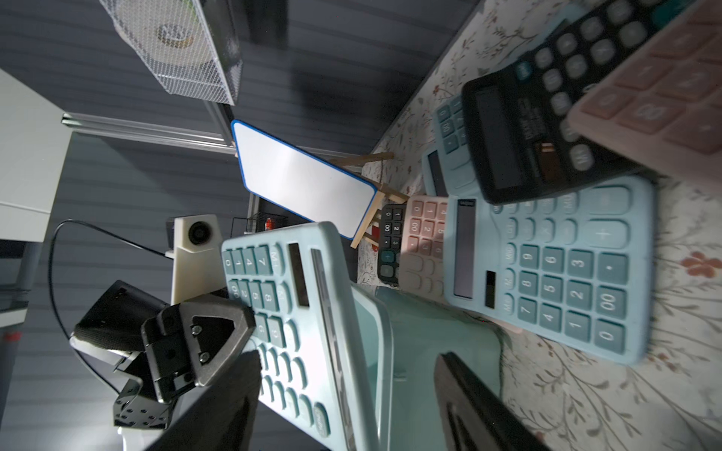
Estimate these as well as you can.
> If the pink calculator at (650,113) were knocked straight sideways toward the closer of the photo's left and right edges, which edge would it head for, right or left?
Right.
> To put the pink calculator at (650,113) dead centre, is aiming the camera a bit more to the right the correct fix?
Yes.
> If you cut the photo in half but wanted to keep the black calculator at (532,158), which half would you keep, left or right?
Right.
